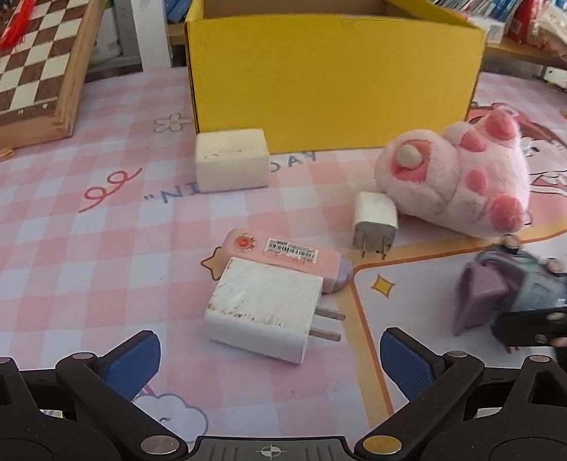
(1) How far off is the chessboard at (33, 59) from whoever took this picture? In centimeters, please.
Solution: 31.7
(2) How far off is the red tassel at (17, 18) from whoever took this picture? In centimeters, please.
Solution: 33.5
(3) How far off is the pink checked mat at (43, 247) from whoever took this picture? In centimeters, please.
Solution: 23.3
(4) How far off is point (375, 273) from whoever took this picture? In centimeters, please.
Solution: 22.4
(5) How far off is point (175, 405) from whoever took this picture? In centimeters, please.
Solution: 16.4
